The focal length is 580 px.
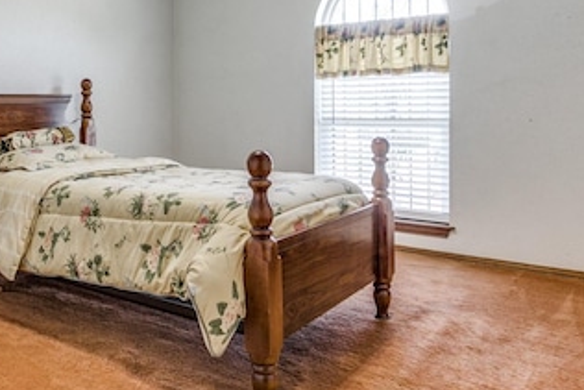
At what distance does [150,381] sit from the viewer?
2289mm

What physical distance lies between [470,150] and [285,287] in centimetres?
240

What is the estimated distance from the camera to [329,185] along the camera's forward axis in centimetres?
284

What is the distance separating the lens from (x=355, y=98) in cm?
459

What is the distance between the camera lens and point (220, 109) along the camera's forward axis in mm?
5052

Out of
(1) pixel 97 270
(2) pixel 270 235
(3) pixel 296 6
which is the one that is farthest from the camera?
(3) pixel 296 6

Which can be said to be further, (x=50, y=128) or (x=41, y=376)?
(x=50, y=128)

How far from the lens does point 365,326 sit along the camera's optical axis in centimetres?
299

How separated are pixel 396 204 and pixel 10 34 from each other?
3086 mm

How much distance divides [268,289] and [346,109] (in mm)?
2787

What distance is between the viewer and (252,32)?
4833 millimetres

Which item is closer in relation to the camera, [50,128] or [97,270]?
[97,270]

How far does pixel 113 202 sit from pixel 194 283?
28.0 inches

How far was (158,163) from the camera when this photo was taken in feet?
11.6

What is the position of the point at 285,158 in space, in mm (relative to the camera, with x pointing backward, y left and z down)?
(-4821, 71, -311)

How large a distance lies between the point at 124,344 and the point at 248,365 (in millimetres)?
576

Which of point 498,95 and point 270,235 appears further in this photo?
point 498,95

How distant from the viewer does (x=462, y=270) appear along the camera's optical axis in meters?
4.05

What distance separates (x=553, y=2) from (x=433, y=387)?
2.61 meters

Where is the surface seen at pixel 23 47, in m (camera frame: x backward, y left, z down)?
(-3.77, 1.91, -1.04)

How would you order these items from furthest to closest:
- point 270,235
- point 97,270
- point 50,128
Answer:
point 50,128 > point 97,270 > point 270,235

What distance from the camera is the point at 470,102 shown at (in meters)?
4.15

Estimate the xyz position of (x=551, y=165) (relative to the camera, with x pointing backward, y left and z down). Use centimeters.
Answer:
(-398, -157, -21)
